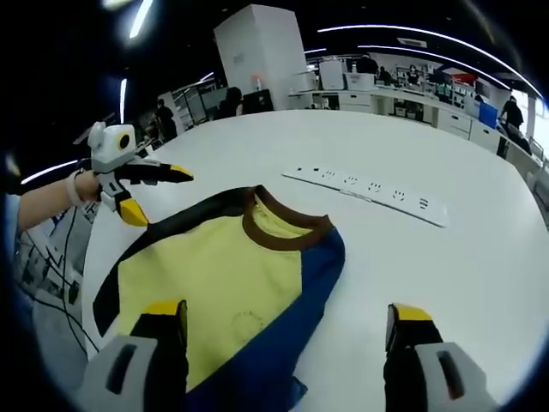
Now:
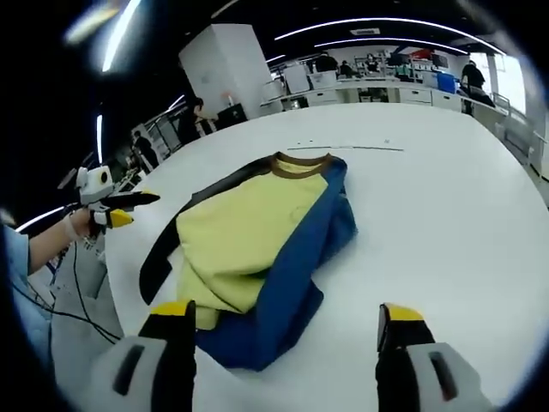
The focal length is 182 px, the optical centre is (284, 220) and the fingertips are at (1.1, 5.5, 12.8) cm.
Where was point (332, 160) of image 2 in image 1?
[325, 234]
